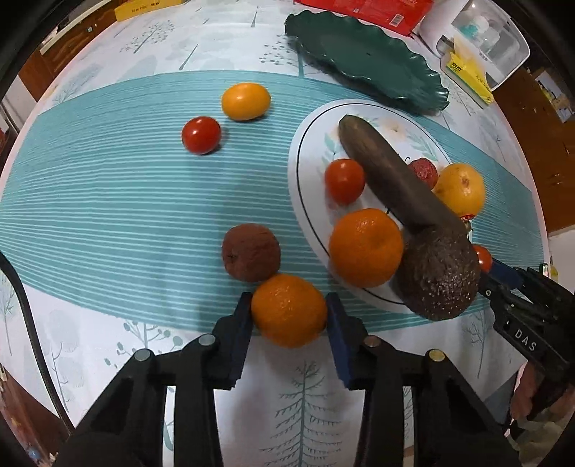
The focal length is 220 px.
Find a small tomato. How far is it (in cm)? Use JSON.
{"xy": [344, 180], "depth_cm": 13.1}
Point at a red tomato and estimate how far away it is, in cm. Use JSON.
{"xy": [201, 134], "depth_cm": 12.2}
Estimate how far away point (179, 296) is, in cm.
12.1
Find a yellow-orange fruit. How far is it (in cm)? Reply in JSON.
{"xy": [245, 100], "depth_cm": 12.9}
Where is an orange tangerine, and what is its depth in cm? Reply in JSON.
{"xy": [288, 309], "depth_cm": 9.9}
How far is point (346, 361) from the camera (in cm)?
7.3
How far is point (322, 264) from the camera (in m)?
0.140
